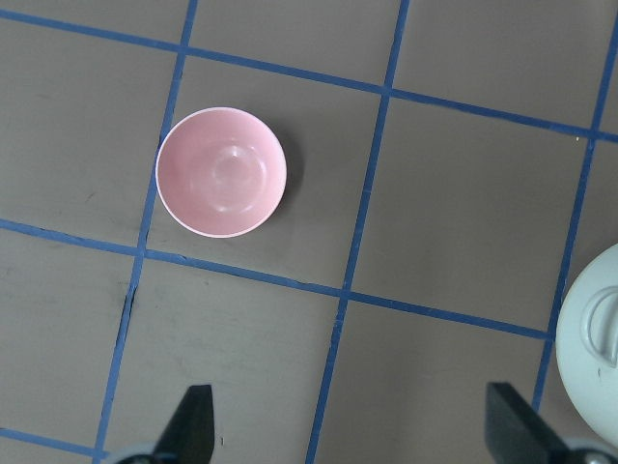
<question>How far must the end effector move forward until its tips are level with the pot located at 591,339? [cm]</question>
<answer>31 centimeters</answer>
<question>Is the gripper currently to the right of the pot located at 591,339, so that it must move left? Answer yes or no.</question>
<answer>no</answer>
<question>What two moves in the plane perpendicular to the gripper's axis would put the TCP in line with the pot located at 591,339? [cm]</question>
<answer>29 centimeters to the right and 9 centimeters down</answer>
